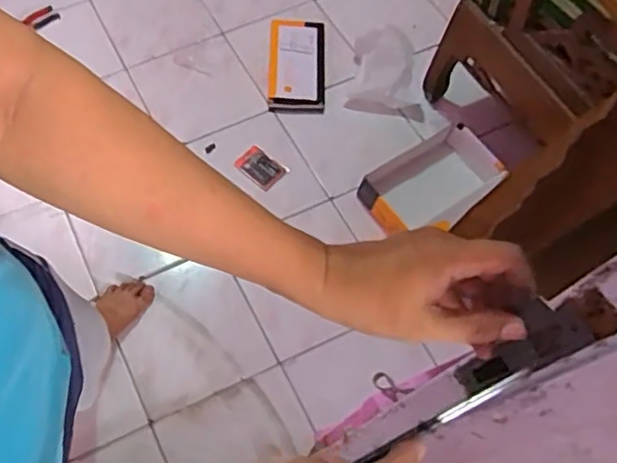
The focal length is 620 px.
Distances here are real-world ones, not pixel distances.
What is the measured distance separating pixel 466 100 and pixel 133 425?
3.655ft

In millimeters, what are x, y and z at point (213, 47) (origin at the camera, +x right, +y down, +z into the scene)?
(-271, -521, 1712)

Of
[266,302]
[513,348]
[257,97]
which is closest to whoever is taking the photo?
[513,348]

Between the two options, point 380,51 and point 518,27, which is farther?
point 380,51

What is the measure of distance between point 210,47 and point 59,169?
144.5 centimetres

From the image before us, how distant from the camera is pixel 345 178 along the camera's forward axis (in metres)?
1.54

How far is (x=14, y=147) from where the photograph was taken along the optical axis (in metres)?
0.34

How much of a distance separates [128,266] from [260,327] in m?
0.33

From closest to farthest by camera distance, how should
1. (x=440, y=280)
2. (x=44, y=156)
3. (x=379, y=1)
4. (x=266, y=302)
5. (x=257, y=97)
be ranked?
(x=44, y=156) → (x=440, y=280) → (x=266, y=302) → (x=257, y=97) → (x=379, y=1)

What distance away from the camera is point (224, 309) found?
139.0 cm

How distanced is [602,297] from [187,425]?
1.04 m

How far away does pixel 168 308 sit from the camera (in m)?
1.38

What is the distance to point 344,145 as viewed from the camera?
160.6cm

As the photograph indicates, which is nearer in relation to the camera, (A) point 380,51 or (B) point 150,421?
(B) point 150,421

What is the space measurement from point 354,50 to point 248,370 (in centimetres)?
91.9

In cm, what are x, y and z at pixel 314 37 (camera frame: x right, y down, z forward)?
(0.9, -53.5, 171.8)

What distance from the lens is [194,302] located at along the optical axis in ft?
4.56

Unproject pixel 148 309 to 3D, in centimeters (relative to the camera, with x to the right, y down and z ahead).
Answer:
(-36.3, 17.6, 136.2)

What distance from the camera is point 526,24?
132.1 cm

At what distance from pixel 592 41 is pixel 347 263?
100.0cm

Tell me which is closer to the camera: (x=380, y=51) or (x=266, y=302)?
(x=266, y=302)

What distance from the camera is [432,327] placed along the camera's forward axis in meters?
0.42

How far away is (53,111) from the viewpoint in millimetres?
343
